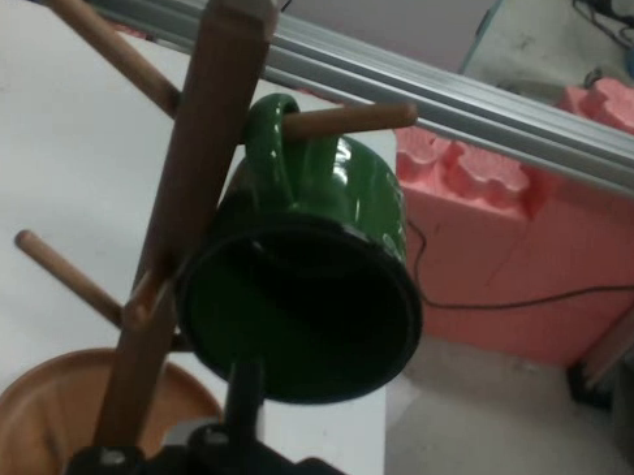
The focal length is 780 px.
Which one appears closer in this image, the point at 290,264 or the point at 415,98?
the point at 290,264

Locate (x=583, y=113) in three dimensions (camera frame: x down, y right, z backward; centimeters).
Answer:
(-18.9, 40.6, -121.5)

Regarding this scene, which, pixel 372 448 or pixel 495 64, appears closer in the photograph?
pixel 372 448

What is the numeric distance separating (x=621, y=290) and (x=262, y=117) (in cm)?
120.2

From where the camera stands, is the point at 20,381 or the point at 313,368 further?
the point at 20,381

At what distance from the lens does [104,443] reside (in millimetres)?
414

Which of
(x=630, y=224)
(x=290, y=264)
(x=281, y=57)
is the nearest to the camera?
(x=290, y=264)

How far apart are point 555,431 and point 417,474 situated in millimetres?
304

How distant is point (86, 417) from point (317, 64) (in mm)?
634

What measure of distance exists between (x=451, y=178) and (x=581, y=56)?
1.622 m

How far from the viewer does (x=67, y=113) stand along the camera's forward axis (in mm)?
690

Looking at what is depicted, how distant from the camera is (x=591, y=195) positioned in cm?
121.9

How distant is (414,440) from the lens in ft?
4.274

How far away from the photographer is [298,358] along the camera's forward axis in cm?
32.9

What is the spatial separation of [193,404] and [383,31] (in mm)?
868

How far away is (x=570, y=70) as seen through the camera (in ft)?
8.378

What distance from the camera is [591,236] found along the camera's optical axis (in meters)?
1.277

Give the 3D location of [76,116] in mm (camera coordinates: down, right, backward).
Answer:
(-107, -212, -691)

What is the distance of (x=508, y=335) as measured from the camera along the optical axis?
1.465 meters

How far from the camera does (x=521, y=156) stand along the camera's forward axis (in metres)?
1.107

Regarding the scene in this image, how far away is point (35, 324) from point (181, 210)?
0.950ft

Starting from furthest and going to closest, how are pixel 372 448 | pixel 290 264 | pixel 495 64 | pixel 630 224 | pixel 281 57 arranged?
pixel 495 64
pixel 630 224
pixel 281 57
pixel 372 448
pixel 290 264

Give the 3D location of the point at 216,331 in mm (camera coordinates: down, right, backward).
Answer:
(39, -42, -325)
